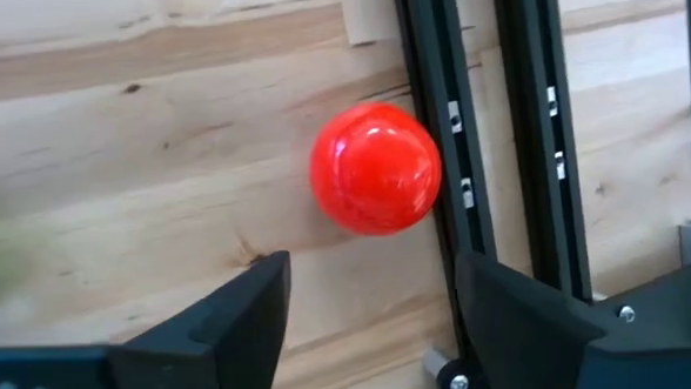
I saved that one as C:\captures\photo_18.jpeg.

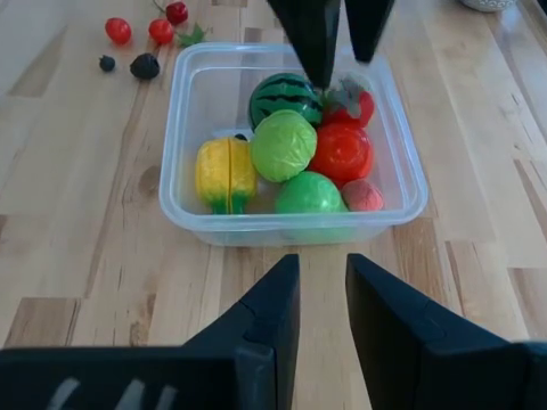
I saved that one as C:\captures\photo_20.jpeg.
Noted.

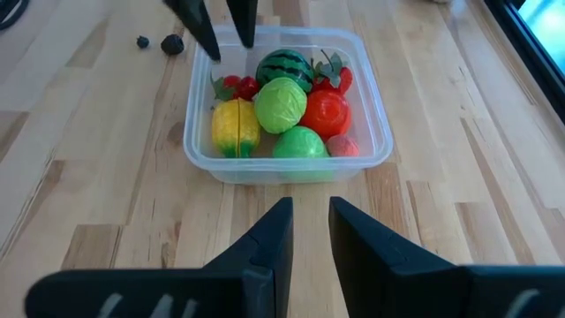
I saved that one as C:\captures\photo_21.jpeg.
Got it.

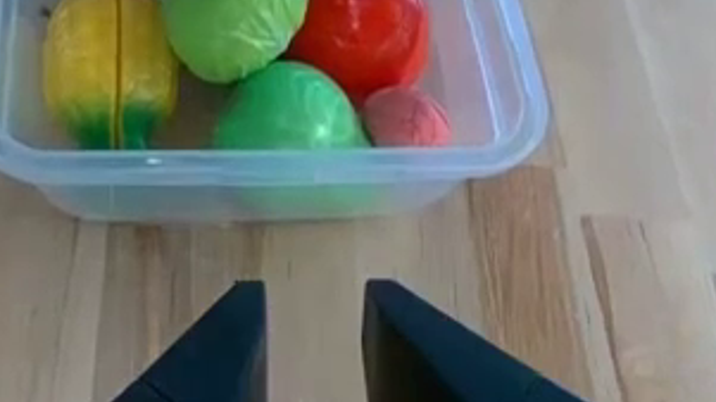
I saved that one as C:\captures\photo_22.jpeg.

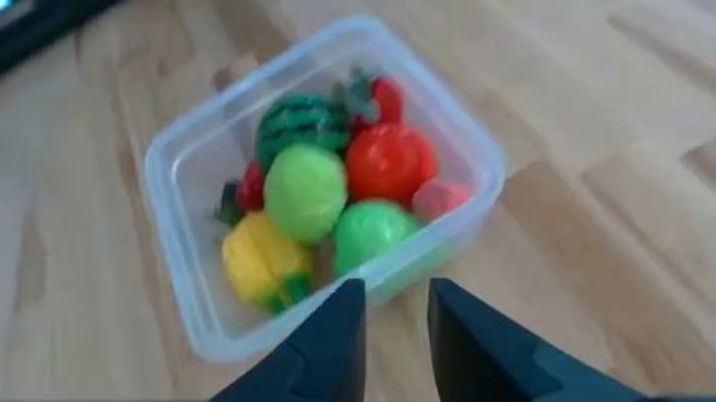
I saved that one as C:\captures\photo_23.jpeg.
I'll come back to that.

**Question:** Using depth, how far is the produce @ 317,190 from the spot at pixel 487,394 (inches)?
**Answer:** 7.6

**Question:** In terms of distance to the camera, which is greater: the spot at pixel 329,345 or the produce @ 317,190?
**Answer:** produce @ 317,190

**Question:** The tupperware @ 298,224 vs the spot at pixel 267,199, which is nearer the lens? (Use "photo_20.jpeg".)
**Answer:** tupperware @ 298,224

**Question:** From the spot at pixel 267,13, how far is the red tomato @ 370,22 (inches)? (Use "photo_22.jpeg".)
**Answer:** 1.8

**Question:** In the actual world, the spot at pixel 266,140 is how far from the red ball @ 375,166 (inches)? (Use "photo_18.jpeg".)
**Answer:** 2.2

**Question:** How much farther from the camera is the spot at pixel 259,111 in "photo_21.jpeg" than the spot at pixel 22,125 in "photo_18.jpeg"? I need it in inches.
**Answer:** 4.5

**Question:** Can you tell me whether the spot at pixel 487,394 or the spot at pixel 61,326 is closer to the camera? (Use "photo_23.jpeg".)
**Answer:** spot at pixel 487,394

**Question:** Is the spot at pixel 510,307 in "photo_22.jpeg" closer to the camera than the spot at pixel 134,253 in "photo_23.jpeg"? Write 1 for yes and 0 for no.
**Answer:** 1

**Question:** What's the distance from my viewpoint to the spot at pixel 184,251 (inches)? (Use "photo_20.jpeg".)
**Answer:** 11.1

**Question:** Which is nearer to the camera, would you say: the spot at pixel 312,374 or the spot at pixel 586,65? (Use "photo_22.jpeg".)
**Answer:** spot at pixel 312,374

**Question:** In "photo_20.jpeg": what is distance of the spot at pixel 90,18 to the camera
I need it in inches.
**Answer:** 16.9

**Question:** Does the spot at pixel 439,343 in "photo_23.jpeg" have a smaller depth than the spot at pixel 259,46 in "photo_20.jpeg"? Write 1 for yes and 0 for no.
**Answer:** 1

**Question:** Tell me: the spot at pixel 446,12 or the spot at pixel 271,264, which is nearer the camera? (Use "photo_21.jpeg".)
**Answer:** spot at pixel 271,264

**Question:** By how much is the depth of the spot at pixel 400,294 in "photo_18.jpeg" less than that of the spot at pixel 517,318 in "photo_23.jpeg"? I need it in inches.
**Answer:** 2.3

